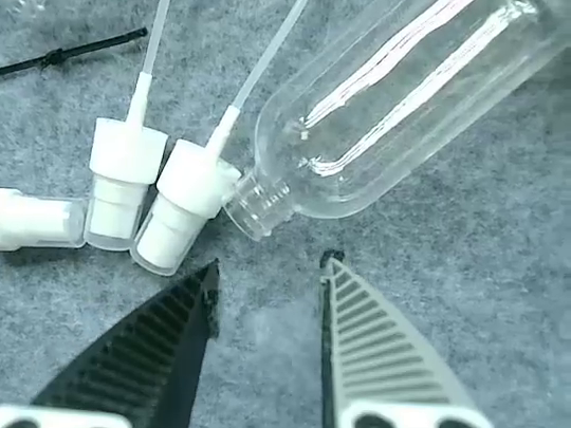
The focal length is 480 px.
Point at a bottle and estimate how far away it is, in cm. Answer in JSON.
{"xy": [402, 91], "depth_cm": 14.8}
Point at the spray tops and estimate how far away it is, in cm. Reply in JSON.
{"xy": [122, 180], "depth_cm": 14.9}
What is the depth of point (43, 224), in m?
0.158
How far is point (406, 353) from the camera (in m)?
0.094
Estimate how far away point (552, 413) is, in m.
0.150
